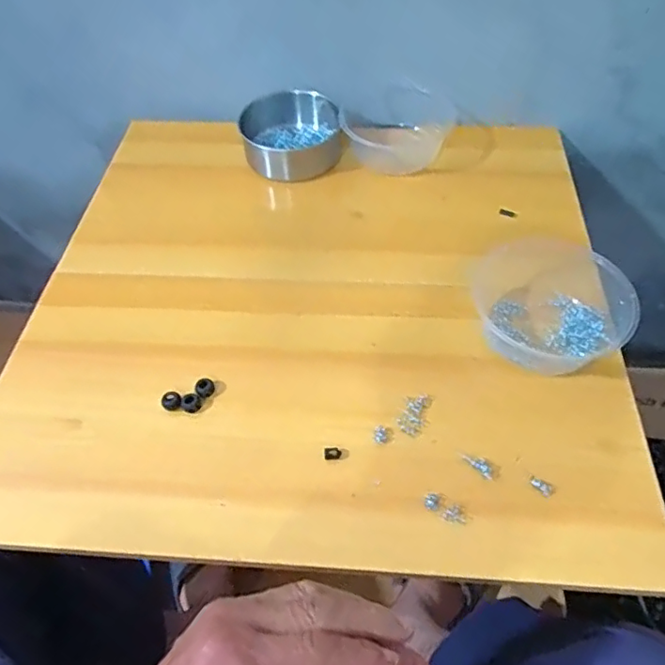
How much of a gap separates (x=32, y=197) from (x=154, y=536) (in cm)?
144.6

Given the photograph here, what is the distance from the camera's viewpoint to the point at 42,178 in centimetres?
160.9

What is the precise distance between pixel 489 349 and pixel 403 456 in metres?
0.132

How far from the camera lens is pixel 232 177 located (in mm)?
720

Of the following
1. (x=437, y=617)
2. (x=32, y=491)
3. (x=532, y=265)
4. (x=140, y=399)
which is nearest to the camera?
(x=32, y=491)

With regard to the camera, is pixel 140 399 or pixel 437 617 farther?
pixel 437 617

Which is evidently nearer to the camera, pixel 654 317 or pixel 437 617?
pixel 437 617

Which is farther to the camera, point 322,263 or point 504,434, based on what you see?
point 322,263

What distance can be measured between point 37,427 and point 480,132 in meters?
0.601

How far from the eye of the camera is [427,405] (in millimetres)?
501

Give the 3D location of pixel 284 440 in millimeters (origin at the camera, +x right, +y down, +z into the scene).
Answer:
(-42, 92, 487)

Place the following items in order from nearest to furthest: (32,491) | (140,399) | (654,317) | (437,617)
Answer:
1. (32,491)
2. (140,399)
3. (437,617)
4. (654,317)

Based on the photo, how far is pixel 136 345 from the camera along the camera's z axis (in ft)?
1.791

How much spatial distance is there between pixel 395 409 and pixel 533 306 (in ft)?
0.591

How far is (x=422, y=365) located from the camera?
525 millimetres

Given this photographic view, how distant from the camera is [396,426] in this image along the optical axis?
490 millimetres

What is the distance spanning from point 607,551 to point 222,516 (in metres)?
0.294

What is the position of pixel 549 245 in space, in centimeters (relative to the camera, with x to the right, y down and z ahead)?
(22.1, -8.9, 57.8)

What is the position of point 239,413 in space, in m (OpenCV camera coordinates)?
(-0.084, 0.073, 0.508)

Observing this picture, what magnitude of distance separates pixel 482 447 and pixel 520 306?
0.522 ft

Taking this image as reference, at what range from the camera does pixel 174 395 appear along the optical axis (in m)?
0.503

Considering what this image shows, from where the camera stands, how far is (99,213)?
65.9 centimetres

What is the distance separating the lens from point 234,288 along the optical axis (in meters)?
0.584
